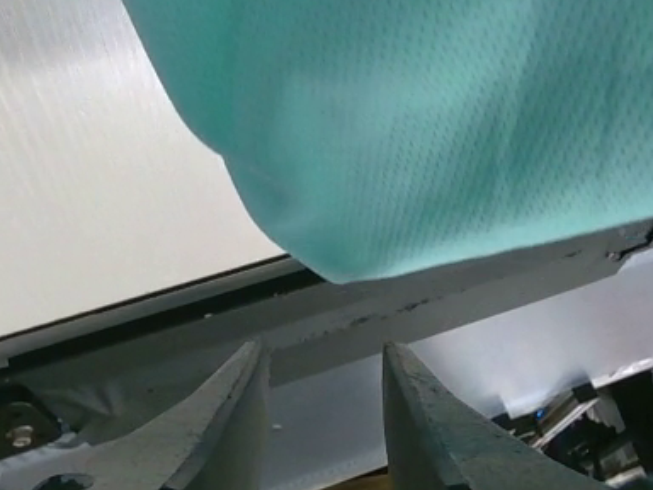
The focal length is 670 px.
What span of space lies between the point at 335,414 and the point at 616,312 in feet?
0.929

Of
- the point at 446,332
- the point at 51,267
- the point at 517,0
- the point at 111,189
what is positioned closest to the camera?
the point at 517,0

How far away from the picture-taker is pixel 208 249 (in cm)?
29.7

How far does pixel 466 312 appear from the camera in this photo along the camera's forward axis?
468 millimetres

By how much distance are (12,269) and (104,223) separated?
41 millimetres

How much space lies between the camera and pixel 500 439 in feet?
0.286

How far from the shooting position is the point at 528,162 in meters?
0.091

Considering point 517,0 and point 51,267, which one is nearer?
point 517,0

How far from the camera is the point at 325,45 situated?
0.305ft

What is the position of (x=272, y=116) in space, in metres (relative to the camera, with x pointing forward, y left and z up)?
(0.102, 0.008, 0.019)

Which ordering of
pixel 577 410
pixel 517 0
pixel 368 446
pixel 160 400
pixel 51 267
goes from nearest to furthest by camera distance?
pixel 517 0 < pixel 51 267 < pixel 160 400 < pixel 368 446 < pixel 577 410

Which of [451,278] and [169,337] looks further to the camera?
[451,278]

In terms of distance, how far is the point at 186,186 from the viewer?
0.838 ft

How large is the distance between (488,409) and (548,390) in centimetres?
9.0

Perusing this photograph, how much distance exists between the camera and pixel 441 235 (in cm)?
10.5

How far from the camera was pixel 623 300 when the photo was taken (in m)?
0.593

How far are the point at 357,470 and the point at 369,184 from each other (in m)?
0.767

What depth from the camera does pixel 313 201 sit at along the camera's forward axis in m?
0.109

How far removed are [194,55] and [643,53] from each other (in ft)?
0.205

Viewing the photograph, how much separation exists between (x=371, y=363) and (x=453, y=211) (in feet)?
1.315

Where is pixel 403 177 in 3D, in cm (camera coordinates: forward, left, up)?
(9.9, -1.1, 1.0)

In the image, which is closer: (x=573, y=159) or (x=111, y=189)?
(x=573, y=159)

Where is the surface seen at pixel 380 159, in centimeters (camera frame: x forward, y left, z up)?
(9.8, -0.7, 1.2)
